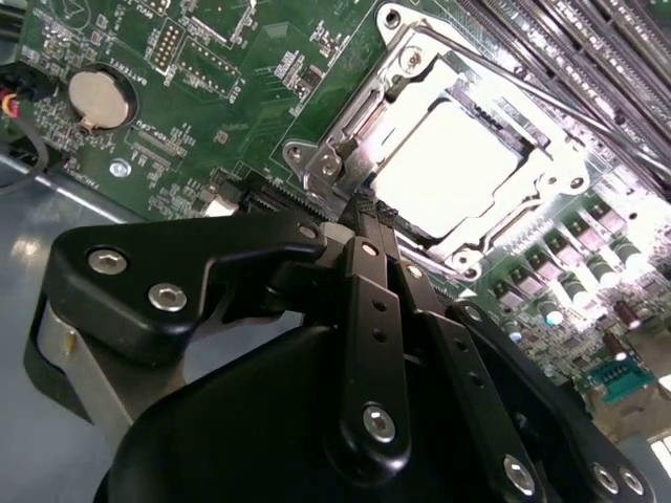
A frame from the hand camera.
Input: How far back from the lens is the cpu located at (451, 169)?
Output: That's 15 cm.
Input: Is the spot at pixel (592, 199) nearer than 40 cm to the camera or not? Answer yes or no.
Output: yes
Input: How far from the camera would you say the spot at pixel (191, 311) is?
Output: Somewhere near 7 cm.
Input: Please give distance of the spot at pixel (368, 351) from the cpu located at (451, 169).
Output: Close to 10 cm.
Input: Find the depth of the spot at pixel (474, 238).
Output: Maybe 17 cm.
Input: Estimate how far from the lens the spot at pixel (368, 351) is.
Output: Somewhere near 8 cm.
